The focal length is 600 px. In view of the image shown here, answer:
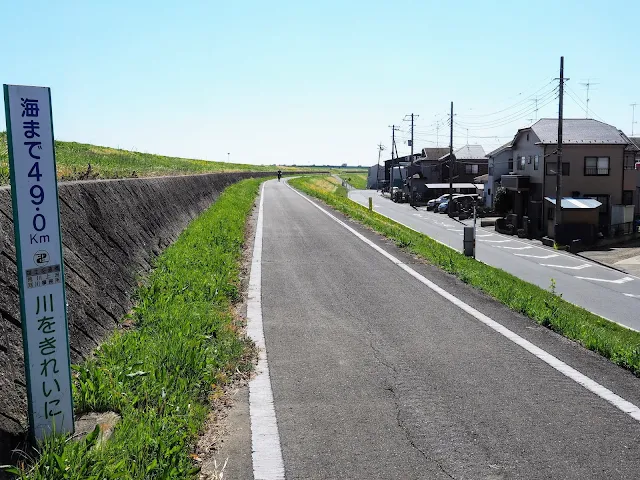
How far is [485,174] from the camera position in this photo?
70188 mm

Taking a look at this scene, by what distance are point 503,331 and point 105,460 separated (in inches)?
197

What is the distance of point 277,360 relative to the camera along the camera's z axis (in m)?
6.16

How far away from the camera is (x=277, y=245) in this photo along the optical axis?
15.1 m

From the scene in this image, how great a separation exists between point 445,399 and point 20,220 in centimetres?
355

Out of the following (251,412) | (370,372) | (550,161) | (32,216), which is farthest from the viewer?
(550,161)

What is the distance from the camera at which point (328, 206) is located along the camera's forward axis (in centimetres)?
3106

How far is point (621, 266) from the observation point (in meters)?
28.2

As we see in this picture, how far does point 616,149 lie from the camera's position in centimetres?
3959

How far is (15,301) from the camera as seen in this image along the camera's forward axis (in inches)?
185

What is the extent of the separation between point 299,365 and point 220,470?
2.11 meters

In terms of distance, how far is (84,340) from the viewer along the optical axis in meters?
5.65

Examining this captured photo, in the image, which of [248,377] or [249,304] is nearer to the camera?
[248,377]

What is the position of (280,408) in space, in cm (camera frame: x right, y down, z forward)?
(-33, 139, 496)

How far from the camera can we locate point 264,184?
60.6 m

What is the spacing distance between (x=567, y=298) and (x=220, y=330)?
651 inches

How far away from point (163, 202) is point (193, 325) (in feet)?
28.8

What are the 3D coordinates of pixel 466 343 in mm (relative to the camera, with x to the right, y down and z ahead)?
(1632, 1153, 6676)

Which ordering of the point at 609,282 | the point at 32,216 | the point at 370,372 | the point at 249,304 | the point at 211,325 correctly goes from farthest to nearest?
1. the point at 609,282
2. the point at 249,304
3. the point at 211,325
4. the point at 370,372
5. the point at 32,216

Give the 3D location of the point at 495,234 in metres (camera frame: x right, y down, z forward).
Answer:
(11.83, -0.37, 40.41)

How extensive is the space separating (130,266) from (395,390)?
479 centimetres

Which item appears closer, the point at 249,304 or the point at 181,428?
the point at 181,428

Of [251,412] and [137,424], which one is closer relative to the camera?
[137,424]
